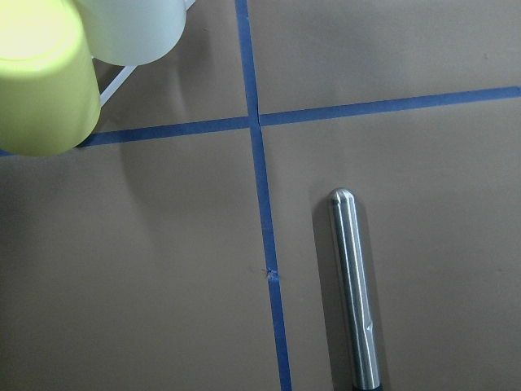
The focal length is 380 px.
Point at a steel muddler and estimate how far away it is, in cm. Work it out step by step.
Location: (355, 289)
Endpoints: (343, 291), (367, 288)
Apparent size = √((367 − 343)² + (291 − 288)²) = 24 px
True size ≈ 2.0 cm
Distance from the camera = focal length × true size ÷ apparent size = 380 × 2.0 ÷ 24 = 31.7 cm
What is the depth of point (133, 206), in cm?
31.9
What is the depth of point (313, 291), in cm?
33.3
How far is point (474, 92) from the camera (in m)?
0.326
